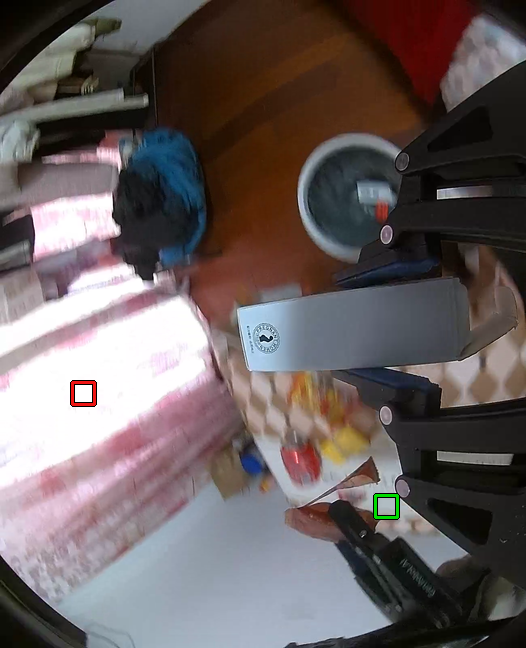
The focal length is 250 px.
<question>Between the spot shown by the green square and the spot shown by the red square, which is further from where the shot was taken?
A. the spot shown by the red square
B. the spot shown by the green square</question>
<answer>A.</answer>
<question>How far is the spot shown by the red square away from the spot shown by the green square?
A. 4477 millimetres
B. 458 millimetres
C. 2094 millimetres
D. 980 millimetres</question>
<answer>D.</answer>
